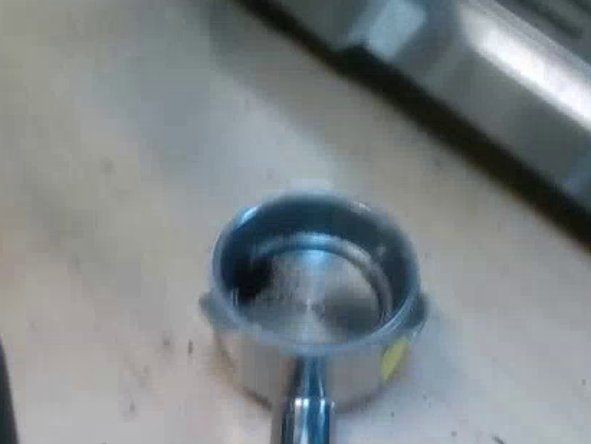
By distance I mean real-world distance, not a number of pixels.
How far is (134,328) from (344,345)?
0.077m

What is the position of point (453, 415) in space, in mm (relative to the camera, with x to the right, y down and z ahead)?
(48, 59, 267)

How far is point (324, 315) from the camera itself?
0.877 feet

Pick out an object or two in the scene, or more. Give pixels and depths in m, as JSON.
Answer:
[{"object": "metal holder", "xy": [309, 293], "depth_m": 0.272}]

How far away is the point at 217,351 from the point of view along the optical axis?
273 mm

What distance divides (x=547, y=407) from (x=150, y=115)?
0.571 feet

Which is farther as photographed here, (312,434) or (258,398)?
(258,398)

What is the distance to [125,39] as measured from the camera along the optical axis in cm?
35.4

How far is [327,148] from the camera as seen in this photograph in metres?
0.328

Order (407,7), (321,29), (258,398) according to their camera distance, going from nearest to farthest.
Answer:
(258,398) → (407,7) → (321,29)

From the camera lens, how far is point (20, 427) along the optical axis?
0.829ft

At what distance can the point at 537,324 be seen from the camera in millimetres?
290

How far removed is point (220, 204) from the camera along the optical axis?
12.11 inches

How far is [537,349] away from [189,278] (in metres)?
0.115

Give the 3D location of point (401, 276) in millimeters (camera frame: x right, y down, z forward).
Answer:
(31, 16, 255)

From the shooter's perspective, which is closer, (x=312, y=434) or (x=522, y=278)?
(x=312, y=434)

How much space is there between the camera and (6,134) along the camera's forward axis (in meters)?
0.318

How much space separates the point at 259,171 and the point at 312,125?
0.032 meters
